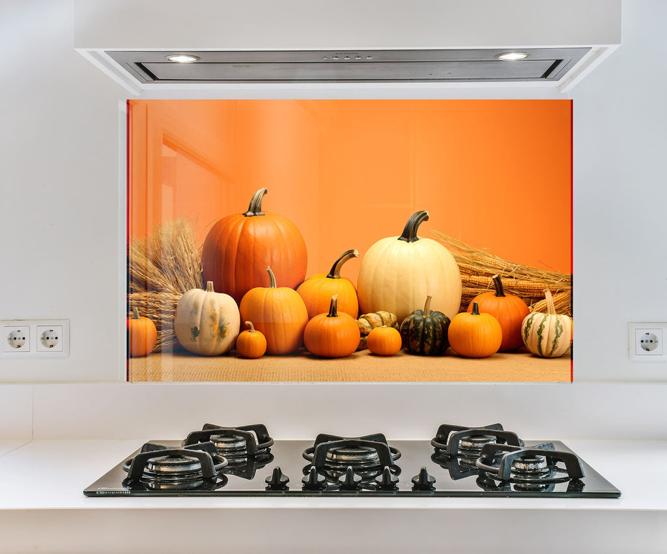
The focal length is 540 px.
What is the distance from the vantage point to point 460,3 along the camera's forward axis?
954mm

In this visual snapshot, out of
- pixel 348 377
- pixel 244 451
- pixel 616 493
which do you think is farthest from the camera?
pixel 348 377

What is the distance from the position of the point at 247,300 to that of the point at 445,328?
1.57ft

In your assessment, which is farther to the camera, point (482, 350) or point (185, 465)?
point (482, 350)

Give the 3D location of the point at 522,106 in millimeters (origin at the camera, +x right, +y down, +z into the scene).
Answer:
(454, -410, 1309)

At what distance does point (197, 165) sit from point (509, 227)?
77 cm

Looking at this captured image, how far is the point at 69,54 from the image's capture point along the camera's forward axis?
1306 mm

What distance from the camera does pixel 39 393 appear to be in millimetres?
1268

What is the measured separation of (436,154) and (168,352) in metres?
0.80

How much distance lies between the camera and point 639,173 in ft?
4.21

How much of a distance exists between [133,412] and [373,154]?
2.74 ft

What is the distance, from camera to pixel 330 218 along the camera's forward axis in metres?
1.31

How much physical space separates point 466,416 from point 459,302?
10.6 inches

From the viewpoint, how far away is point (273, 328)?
51.4 inches

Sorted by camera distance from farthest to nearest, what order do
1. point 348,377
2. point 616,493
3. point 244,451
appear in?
point 348,377 → point 244,451 → point 616,493

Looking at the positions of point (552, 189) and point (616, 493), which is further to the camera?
point (552, 189)

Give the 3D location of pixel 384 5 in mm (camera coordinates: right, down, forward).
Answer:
(90, -480, 963)

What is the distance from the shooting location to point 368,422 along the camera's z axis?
4.15 feet

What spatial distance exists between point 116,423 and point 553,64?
4.03 ft

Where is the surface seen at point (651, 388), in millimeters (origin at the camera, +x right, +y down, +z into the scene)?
(729, 256, 1249)

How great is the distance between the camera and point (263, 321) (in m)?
1.31

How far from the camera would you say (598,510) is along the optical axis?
0.84m

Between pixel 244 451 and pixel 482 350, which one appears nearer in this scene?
pixel 244 451
